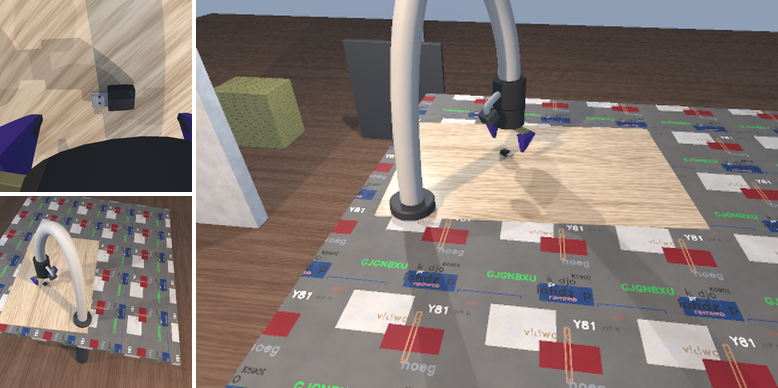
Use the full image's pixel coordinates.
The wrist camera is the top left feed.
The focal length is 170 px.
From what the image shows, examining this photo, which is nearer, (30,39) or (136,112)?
(30,39)

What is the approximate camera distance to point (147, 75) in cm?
12.4

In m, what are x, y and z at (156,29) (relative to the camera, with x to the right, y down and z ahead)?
(0.042, -0.046, 0.107)

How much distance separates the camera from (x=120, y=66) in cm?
12.1

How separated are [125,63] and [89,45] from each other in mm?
29

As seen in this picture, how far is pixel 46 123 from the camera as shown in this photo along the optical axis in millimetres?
146

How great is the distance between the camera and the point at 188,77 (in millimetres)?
124

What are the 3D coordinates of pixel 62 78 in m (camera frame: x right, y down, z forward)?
(-0.025, -0.013, 0.125)

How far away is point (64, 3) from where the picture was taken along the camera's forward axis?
9.9 cm

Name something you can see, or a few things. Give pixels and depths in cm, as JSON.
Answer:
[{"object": "USB stick", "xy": [114, 97], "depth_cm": 12.2}]

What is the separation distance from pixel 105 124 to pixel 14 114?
0.08m

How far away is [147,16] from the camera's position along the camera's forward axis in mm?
103

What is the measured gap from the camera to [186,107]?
0.14 meters

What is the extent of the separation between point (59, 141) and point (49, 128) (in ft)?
0.06

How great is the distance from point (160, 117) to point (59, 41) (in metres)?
0.10

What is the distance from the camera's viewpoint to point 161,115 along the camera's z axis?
0.14 meters
